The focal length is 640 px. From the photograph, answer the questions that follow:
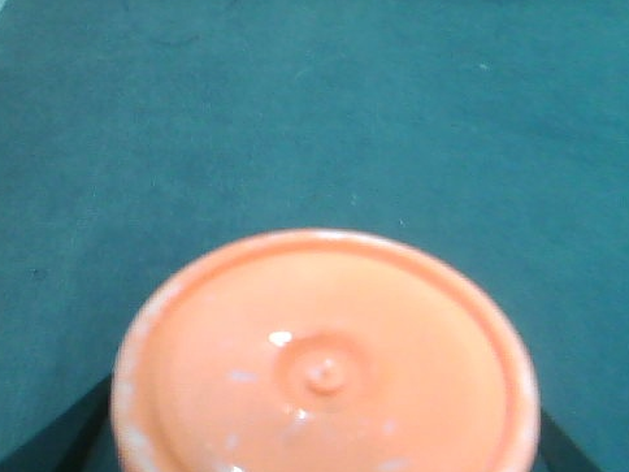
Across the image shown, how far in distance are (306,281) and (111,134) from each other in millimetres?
439

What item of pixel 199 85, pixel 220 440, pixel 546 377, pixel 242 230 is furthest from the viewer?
pixel 199 85

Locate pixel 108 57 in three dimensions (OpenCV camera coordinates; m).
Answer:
(-0.177, -0.154, 0.553)

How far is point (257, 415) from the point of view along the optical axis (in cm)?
7.9

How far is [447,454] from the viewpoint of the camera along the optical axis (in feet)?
0.251

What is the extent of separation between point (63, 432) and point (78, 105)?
1.545 ft

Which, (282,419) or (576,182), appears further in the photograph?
(576,182)

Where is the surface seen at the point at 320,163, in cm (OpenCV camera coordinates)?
(0.4, -5.3, 47.2)

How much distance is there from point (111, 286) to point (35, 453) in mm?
334

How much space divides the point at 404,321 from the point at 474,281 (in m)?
0.333

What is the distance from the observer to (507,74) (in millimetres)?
529

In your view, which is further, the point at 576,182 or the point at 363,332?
the point at 576,182

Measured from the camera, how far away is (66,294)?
0.406 m

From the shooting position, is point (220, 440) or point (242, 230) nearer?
point (220, 440)

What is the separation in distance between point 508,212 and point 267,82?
0.220 m

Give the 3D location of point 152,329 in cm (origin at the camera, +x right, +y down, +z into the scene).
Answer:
(-2.2, 1.3, 8.7)

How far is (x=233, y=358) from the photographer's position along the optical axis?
84 millimetres

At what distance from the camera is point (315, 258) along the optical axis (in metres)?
0.096

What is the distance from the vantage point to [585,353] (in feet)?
1.241

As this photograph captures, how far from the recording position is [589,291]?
1.324 feet

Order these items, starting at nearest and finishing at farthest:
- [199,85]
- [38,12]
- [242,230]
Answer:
[242,230], [199,85], [38,12]

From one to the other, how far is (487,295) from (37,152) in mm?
343

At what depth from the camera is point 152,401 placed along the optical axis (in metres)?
0.080
